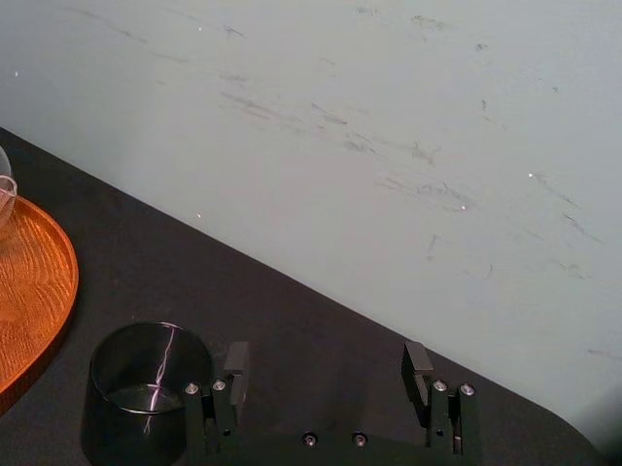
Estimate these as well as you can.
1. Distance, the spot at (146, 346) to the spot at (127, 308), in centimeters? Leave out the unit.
9.0
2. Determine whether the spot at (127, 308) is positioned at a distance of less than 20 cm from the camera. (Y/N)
N.
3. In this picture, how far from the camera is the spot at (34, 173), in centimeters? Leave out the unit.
44.1
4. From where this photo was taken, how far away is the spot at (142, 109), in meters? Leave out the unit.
0.427
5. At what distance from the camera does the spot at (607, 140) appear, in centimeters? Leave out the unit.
31.3
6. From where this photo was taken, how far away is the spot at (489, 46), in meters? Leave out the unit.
0.312
